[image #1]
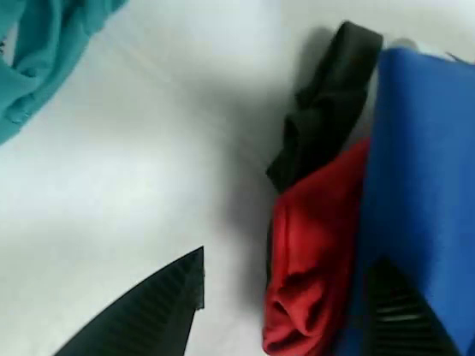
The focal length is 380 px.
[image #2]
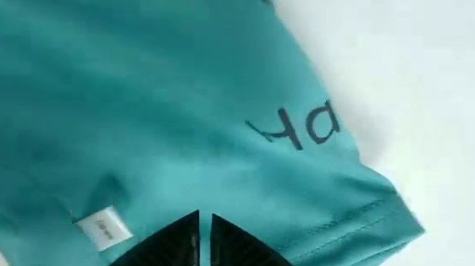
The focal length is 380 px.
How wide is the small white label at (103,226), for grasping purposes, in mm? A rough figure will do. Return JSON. {"result_mm": 16}
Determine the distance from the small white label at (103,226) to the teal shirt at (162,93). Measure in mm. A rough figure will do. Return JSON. {"result_mm": 63}
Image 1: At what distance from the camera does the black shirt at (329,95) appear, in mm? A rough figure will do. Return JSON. {"result_mm": 155}
